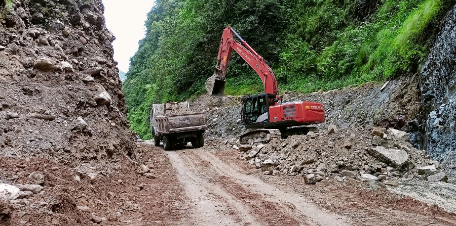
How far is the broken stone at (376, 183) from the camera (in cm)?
663.3
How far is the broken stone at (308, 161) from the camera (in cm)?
811.7
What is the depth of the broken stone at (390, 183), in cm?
664.8
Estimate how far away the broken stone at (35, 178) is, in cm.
458.6
